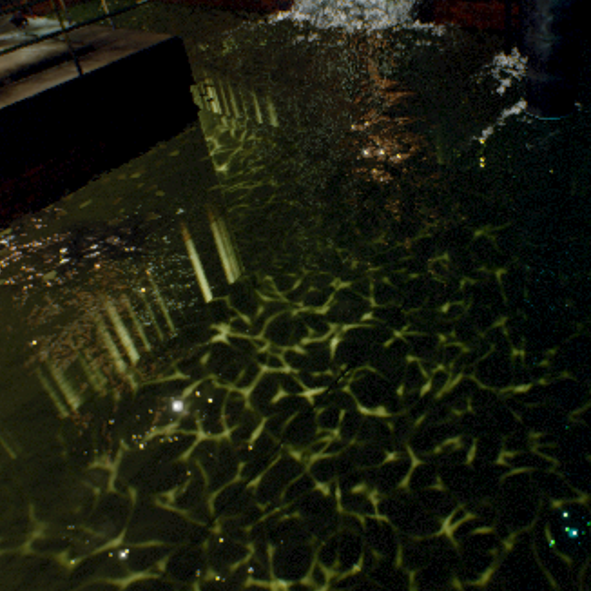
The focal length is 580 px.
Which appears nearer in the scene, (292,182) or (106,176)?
(106,176)

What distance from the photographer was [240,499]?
844 centimetres

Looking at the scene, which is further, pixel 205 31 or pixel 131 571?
pixel 205 31

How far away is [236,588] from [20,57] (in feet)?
24.0

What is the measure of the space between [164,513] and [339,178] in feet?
26.4

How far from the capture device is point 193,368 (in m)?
9.65

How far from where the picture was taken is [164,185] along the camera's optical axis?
28.3 ft

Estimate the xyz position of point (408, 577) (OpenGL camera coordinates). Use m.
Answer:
(1.37, -3.24, -7.22)

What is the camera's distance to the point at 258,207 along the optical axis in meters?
13.8

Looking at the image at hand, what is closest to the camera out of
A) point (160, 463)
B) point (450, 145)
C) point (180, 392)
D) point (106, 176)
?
point (106, 176)

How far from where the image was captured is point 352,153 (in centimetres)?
1346

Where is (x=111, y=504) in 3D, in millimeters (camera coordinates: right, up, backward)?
(-2384, -2691, -8445)

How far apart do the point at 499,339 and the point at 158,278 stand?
18.4 ft

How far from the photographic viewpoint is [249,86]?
14785 mm

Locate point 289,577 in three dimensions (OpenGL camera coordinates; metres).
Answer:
(-0.02, -3.33, -7.58)

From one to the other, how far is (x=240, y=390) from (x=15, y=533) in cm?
331

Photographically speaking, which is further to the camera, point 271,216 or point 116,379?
point 271,216

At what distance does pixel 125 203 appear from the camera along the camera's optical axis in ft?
27.2

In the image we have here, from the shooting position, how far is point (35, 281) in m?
7.76

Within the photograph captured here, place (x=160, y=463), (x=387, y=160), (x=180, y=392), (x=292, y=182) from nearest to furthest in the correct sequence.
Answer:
1. (x=160, y=463)
2. (x=180, y=392)
3. (x=387, y=160)
4. (x=292, y=182)

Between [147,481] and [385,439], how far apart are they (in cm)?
336

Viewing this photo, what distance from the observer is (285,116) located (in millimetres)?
14574

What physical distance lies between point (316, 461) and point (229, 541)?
1.51m
